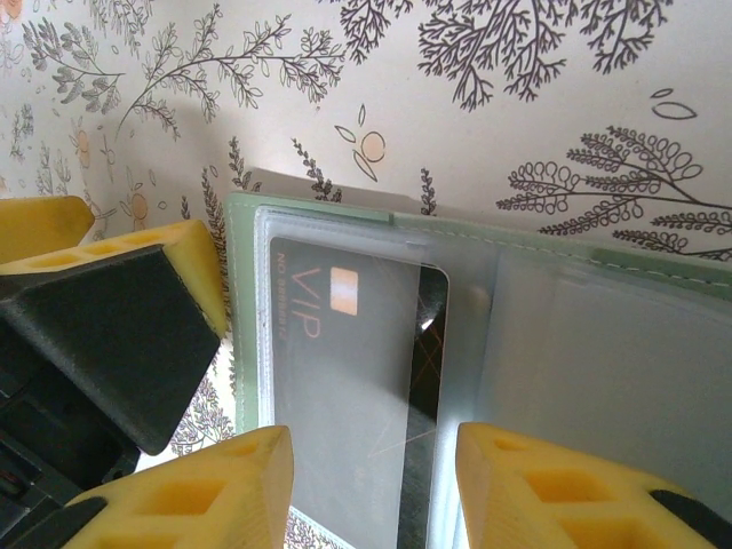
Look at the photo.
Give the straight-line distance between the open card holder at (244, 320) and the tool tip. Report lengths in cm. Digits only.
7.2
